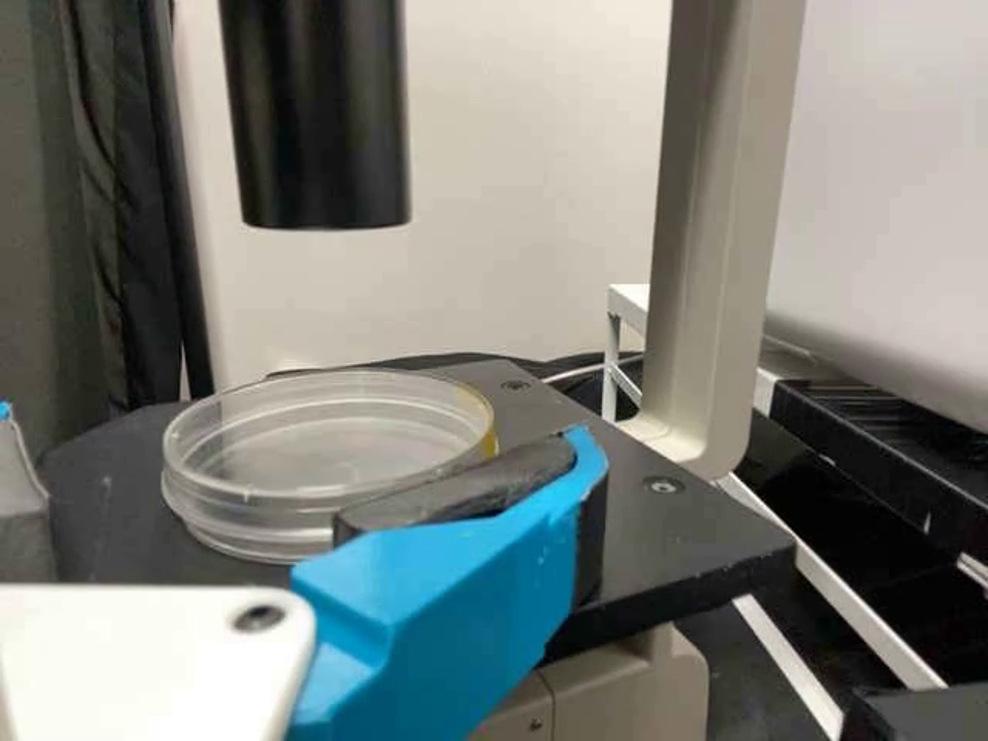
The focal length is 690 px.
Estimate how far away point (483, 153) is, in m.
0.897
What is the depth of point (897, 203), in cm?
28.1
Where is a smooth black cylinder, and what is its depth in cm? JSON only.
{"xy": [314, 65], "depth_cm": 15.0}
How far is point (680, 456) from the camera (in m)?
0.251
